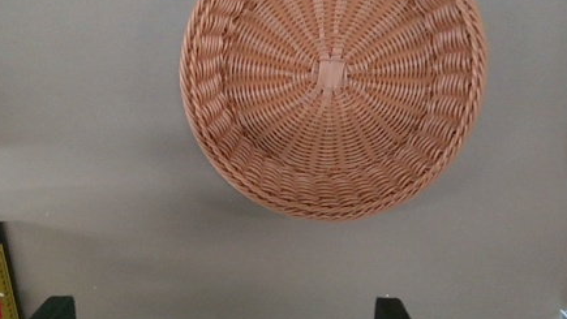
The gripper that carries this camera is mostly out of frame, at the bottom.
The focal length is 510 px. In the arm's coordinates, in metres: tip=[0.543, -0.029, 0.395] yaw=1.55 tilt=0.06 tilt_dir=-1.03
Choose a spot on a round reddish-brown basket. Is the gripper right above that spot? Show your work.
Round reddish-brown basket: at (334, 65)
Where the gripper would land: (272, 121)
Offset right in the picture ≈ 0.065 m
Offset up in the picture ≈ 0.058 m
Picture right, in the arm's axes = (cos(yaw), sin(yaw)) = (cos(1.55), sin(1.55)) = (0.021, 1.000)
Picture up, in the arm's axes = (-sin(yaw), cos(yaw)) = (-1.000, 0.021)
Move = offset right · picture right + offset up · picture up = 0.065 · (0.021, 1.000) + 0.058 · (-1.000, 0.021) = (-0.057, 0.066) m
Goal = tip + move = (0.543, -0.029) + (-0.057, 0.066) = (0.486, 0.037) m
Distance to move = √((-0.057)² + 0.066²) = 0.087 m
Lined up (within 0.02 m)? 0.087 ≥ 0.02, so no
